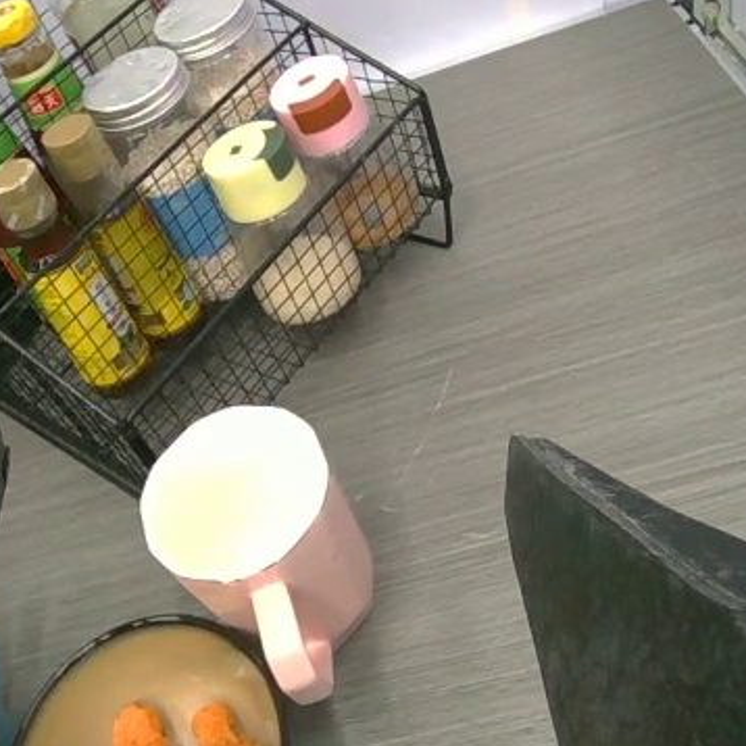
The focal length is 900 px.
Prompt: Should a centred tool travel towards or away from the right side of the frame to grab the bowl seen at (173, 661)?
Response: Away from

Prompt: Would turning the camera right swing it away from or toward the bowl seen at (173, 661)?
Response: Away from

